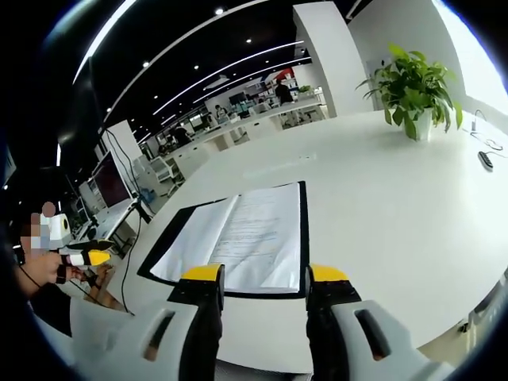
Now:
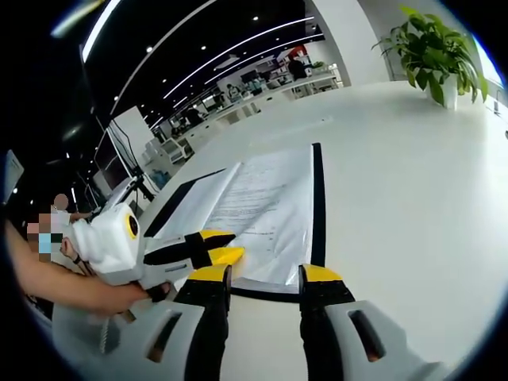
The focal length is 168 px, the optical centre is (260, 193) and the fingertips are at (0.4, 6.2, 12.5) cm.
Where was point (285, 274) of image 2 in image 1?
[287, 280]
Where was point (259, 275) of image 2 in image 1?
[265, 282]
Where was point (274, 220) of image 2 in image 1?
[272, 244]
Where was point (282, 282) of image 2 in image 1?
[286, 285]
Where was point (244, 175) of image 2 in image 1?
[243, 207]
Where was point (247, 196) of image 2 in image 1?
[247, 224]
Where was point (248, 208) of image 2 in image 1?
[249, 234]
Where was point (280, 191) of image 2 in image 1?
[275, 223]
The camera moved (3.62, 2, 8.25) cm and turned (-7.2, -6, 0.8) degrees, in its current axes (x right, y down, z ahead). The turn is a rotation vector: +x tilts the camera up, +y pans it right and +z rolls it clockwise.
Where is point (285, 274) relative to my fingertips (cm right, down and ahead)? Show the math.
In image 1: (287, 280)
Lens distortion: too large to triangulate
Depth by eye ≈ 15.1 cm
Right of the camera ≈ 2.4 cm
Down from the camera ≈ 8.0 cm
From the fingertips = (right, down, depth) − fingertips = (2.4, 8.0, 15.1) − (0.4, 6.2, 12.5) = (2.0, 1.8, 2.6) cm
If I closed now, would that point be between the fingertips? no
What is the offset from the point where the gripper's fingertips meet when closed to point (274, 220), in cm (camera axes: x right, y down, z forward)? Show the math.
In image 1: (272, 244)
Lens distortion: small
With the camera's turn undone = (272, 244) rotated by (7.2, 6, -0.8) degrees = (290, 222)
Shift in x = 290 − 274 = 16 px
Pixels from centre = 290 − 260 = 30 px
Depth = (focal length × move right − pixels from centre × move ahead) / shift = (168 × 3.62 − 30 × 8.25) / 16 = (608.16 − 247.5) / 16 = 360.66 / 16 = 22.5 cm
Right of the camera = (x − centre x) × depth / focal length = (274 − 260) × 22.5 / 168 = 1.9 cm
Down from the camera = (y − centre y) × depth / focal length = (220 − 193) × 22.5 / 168 = 3.6 cm
From the fingertips = (right, down, depth) − fingertips = (1.9, 3.6, 22.5) − (0.4, 6.2, 12.5) = (1.5, -2.6, 10.0) cm
If I closed now, would that point be between the fingertips? no
